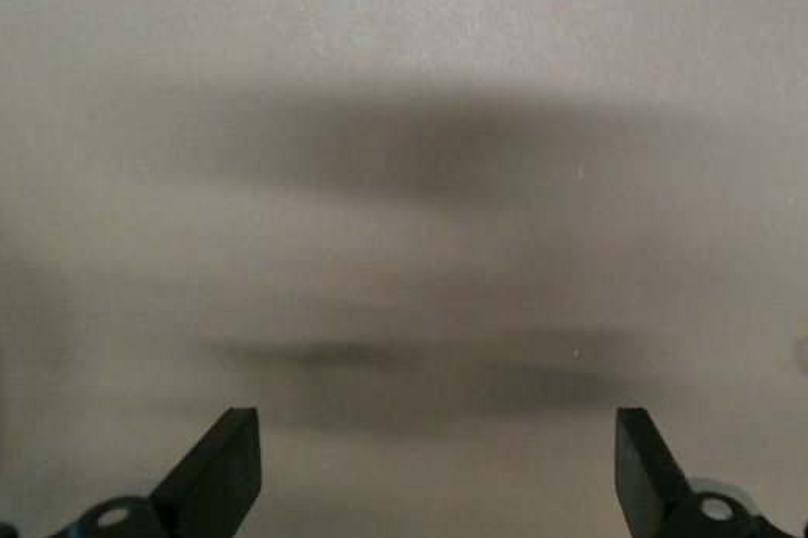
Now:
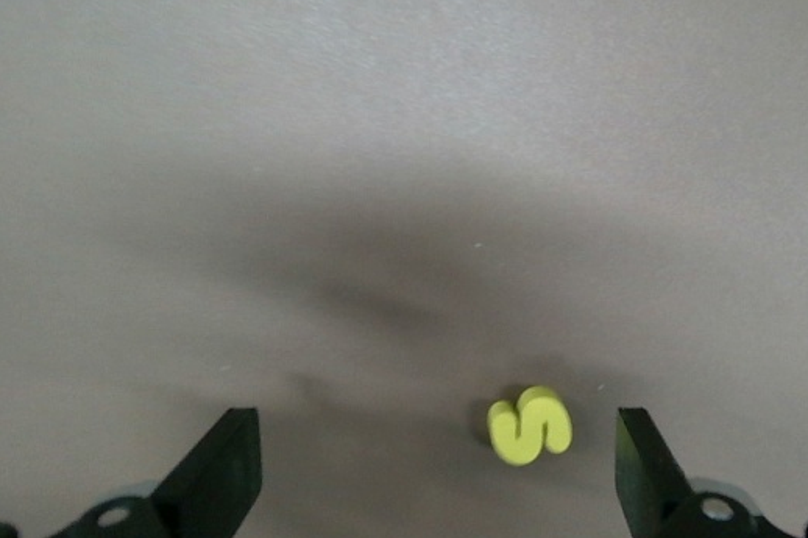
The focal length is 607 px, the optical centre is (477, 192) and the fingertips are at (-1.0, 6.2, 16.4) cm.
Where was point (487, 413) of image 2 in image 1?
out of view
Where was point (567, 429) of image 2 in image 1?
out of view
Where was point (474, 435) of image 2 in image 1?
[802, 369]
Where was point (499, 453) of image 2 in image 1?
out of view
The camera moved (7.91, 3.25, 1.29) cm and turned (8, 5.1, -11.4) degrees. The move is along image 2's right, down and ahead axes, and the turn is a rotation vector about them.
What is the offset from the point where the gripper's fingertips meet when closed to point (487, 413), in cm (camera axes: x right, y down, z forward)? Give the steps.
Match in image 1: out of view, so can't triangulate
Estimated depth ≈ 19.4 cm
Right of the camera = (x − centre x) × depth / focal length = (487 − 477) × 19.4 / 607 = 0.3 cm
Down from the camera = (y − centre y) × depth / focal length = (413 − 192) × 19.4 / 607 = 7.1 cm
Offset = (right, down, depth) − fingertips = (0.3, 7.1, 19.4) − (-1.0, 6.2, 16.4) = (1.3, 0.9, 3.0) cm
Between the fingers? no
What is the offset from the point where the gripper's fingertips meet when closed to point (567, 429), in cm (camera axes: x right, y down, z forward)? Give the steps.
Match in image 1: out of view, so can't triangulate
Estimated depth ≈ 19.1 cm
Right of the camera = (x − centre x) × depth / focal length = (567 − 477) × 19.1 / 607 = 2.8 cm
Down from the camera = (y − centre y) × depth / focal length = (429 − 192) × 19.1 / 607 = 7.5 cm
Offset = (right, down, depth) − fingertips = (2.8, 7.5, 19.1) − (-1.0, 6.2, 16.4) = (3.8, 1.3, 2.7) cm
Between the fingers? no
